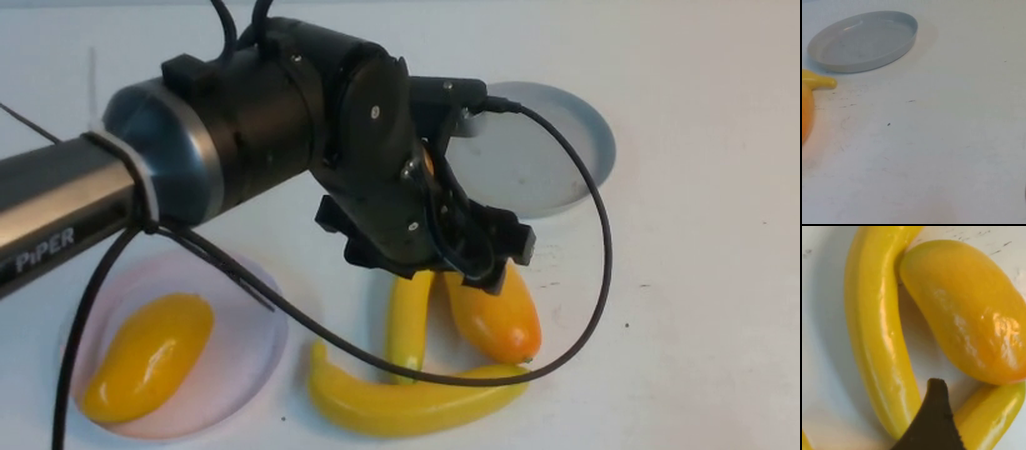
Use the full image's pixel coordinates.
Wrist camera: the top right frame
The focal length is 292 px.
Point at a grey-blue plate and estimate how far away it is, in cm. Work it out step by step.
Location: (864, 41)
Edge pixels: (808, 55), (917, 30)
Apparent size = √((917 - 808)² + (55 - 30)²) = 112 px
Actual size ≈ 17.7 cm
Distance = focal length × actual size / apparent size = 292 × 17.7 / 112 = 46.1 cm
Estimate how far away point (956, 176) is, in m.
0.274
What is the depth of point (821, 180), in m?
0.287
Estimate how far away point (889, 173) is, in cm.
28.5
